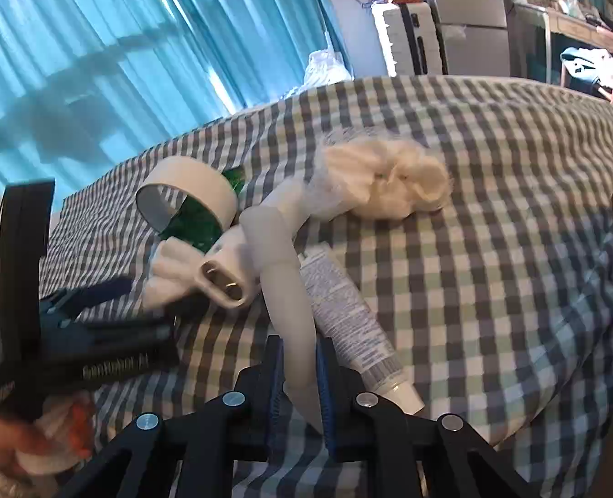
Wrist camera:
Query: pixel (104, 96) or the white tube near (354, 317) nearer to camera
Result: the white tube near (354, 317)
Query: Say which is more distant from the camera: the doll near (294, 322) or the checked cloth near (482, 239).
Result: the checked cloth
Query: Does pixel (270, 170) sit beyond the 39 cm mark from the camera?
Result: no
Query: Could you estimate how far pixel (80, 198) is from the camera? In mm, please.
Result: 426 mm
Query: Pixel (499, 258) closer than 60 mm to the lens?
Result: no
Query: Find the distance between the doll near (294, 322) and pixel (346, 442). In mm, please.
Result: 62 mm
